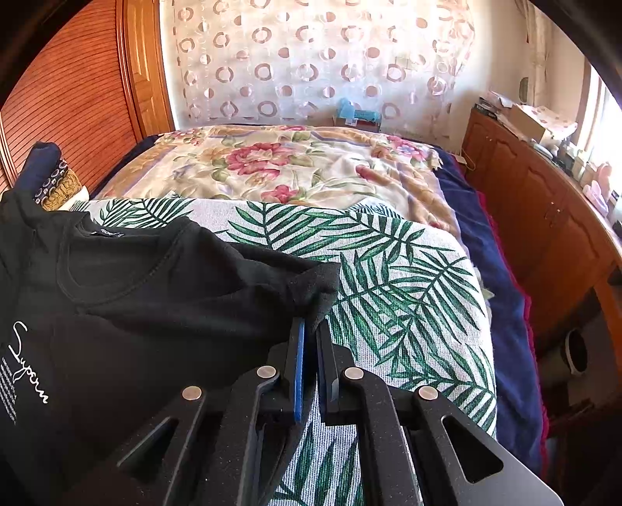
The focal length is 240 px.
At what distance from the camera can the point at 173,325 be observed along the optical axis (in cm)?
14.3

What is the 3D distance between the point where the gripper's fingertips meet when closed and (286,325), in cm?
1.9

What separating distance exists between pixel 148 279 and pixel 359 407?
18.4cm

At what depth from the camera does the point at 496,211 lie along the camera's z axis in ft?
3.65

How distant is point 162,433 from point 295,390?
0.05 metres

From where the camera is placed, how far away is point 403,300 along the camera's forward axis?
0.560ft

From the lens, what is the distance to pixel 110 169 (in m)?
0.76

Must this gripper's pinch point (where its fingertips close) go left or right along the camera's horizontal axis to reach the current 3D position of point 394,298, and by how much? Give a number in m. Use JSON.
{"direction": "right", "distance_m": 0.061}

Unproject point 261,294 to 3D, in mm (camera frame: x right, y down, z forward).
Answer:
(-31, 17, 152)

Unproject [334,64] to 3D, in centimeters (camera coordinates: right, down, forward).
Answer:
(17.5, -138.8, 125.0)

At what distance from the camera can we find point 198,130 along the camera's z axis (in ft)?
3.42

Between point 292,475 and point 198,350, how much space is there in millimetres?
94

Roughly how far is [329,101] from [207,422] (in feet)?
6.21

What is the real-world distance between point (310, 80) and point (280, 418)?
1882 millimetres

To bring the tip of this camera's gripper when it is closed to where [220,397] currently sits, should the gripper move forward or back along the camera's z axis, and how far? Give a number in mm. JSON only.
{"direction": "back", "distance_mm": 58}

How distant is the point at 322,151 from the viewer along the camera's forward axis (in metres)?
0.88

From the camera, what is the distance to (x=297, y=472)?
3.77 inches

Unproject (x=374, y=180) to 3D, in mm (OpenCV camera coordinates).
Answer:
(217, -286, 760)

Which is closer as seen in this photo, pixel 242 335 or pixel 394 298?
pixel 242 335

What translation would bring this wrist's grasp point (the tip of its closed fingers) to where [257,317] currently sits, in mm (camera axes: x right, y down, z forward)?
(-33, -5, 17)

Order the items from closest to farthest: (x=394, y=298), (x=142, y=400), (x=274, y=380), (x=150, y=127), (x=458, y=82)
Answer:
(x=274, y=380), (x=142, y=400), (x=394, y=298), (x=458, y=82), (x=150, y=127)

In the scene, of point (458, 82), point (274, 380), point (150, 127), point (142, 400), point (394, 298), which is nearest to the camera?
point (274, 380)

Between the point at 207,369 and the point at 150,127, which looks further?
the point at 150,127

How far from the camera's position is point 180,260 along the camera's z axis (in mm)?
180

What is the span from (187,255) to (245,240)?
5.0cm

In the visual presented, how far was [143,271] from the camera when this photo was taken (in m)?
0.17
